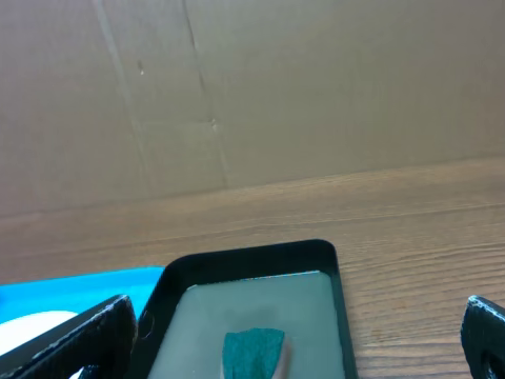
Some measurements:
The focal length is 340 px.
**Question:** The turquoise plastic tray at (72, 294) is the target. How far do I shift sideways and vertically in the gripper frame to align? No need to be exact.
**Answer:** left: 28 cm, then down: 22 cm

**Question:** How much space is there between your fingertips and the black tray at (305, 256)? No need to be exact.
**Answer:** approx. 29 cm

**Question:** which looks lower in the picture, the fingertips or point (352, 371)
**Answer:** point (352, 371)

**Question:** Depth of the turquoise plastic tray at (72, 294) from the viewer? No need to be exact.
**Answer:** approx. 42 cm

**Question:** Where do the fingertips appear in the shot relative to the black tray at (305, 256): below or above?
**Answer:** below

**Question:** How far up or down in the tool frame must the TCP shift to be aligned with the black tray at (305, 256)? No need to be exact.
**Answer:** down: 15 cm

